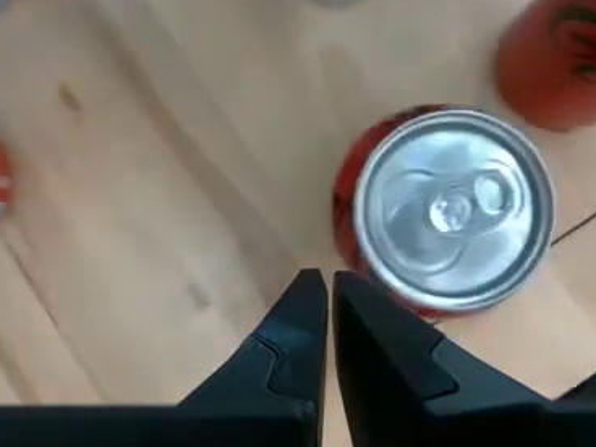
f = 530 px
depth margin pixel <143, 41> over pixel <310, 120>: 0.049m.
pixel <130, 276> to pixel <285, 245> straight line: 0.096m.
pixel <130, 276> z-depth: 0.316m.
